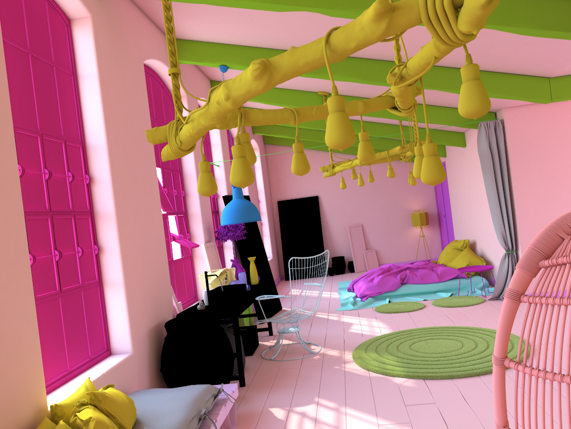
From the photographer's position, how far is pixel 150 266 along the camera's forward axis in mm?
4792

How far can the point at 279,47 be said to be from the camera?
237 inches

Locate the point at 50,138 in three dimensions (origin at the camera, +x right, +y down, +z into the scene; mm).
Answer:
(-1770, -612, 3724)

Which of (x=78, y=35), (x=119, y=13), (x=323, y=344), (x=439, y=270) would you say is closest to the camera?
(x=78, y=35)

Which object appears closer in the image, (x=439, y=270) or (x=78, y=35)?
(x=78, y=35)

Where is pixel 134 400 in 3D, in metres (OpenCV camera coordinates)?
(-1.10, 1.31, 3.60)

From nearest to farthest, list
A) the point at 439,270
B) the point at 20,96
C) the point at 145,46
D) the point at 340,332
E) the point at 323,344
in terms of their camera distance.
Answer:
the point at 20,96 < the point at 145,46 < the point at 323,344 < the point at 340,332 < the point at 439,270

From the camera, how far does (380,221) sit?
13.6 m

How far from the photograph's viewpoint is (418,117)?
7.90 m

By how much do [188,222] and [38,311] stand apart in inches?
138

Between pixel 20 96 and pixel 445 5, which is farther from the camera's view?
pixel 20 96

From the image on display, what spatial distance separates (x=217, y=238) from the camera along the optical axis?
23.3 ft

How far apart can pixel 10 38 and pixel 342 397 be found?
3.91m

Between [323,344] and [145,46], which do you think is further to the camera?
[323,344]

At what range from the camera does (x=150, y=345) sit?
4.58 metres

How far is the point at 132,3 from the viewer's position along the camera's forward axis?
16.9 feet

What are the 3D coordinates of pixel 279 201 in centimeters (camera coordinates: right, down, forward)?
(-16, -53, 1384)

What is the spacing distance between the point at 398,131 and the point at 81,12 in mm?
6985

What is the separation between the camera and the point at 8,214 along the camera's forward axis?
9.31ft

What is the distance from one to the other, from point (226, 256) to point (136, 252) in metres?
4.08

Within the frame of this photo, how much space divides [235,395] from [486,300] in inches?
203

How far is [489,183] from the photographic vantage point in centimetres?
759

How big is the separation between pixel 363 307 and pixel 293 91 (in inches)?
151
